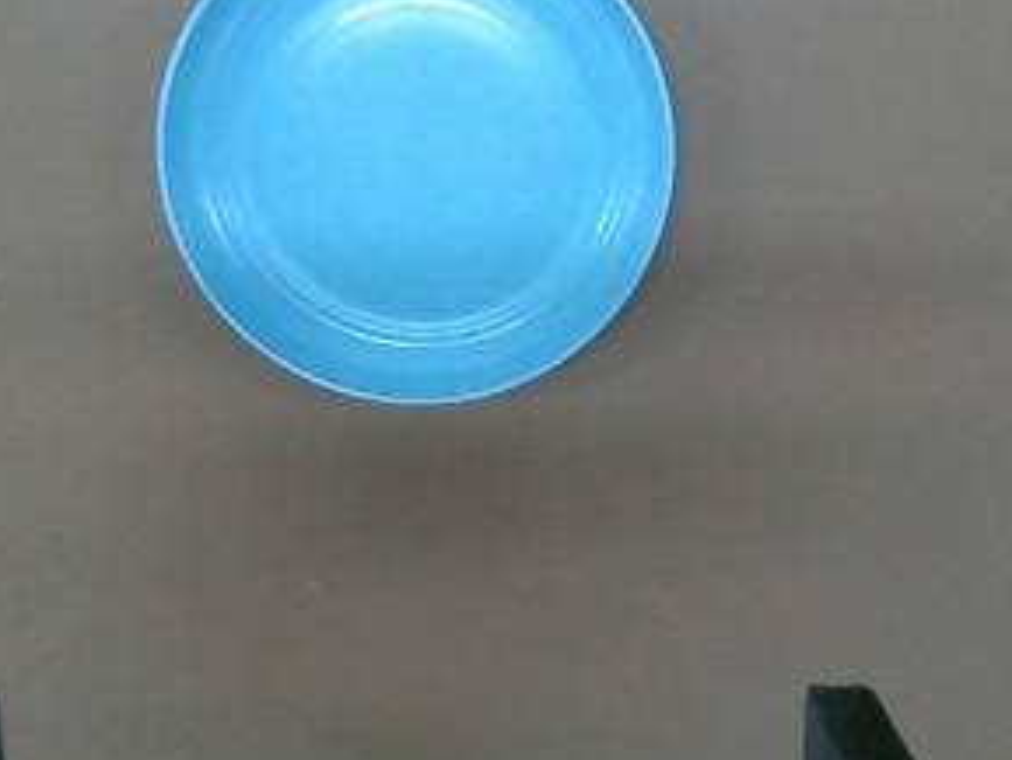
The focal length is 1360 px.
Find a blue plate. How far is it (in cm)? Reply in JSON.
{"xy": [411, 148], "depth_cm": 53.4}
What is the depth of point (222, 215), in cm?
53.2
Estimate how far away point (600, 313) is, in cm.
52.5
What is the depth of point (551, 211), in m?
0.536
